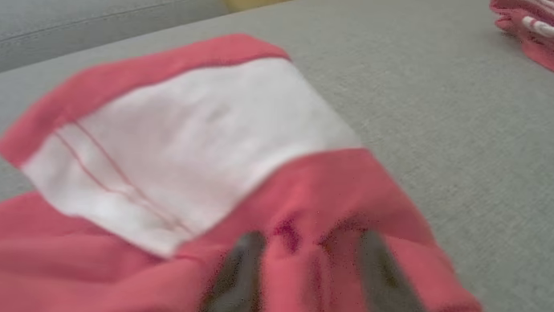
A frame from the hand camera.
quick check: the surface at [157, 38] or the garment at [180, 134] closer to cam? the garment at [180, 134]
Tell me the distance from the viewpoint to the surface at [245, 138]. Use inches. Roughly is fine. 4 in
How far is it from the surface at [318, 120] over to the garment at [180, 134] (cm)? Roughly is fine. 4 cm
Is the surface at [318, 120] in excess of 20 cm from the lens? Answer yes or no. no
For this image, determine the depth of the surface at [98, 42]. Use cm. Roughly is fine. 47 cm
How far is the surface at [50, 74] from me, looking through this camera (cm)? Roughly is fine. 27 cm
